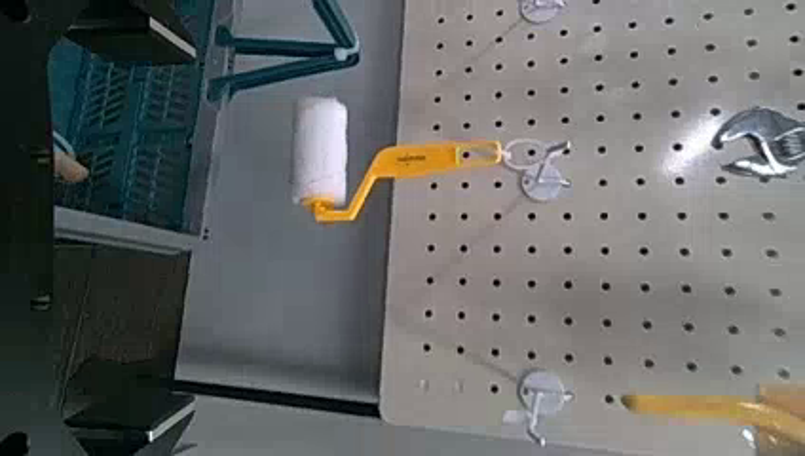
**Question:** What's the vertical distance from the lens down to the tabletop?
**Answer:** The lens's height over the tabletop is 39.6 cm.

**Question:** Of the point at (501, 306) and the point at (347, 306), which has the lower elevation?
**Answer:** The one that's lower is the point at (347, 306).

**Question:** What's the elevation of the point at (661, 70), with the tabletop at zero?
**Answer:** The point at (661, 70) is 3.1 cm above the tabletop.

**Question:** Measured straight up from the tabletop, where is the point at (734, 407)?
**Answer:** Relative to the tabletop, the height of the point at (734, 407) is 12.4 cm.

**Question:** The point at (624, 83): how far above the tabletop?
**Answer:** Relative to the tabletop, the height of the point at (624, 83) is 3.1 cm.

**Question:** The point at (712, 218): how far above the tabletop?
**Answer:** The point at (712, 218) is 3.0 cm above the tabletop.

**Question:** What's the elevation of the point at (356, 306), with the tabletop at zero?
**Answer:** Measured up from the tabletop, the point at (356, 306) is at 0.0 cm.

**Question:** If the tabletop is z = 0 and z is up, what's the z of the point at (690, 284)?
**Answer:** Relative to the tabletop, the height of the point at (690, 284) is 3.0 cm.

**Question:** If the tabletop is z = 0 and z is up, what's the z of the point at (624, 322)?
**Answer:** Relative to the tabletop, the height of the point at (624, 322) is 3.2 cm.

